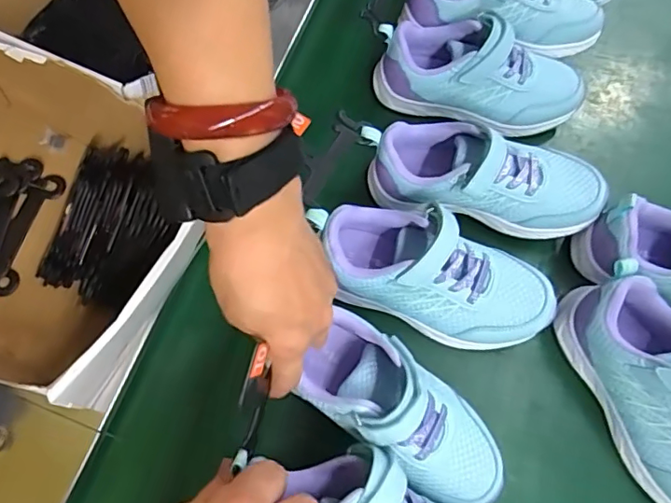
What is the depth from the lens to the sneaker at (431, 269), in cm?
40.7
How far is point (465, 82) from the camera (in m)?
0.449
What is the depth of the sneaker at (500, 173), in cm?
43.9
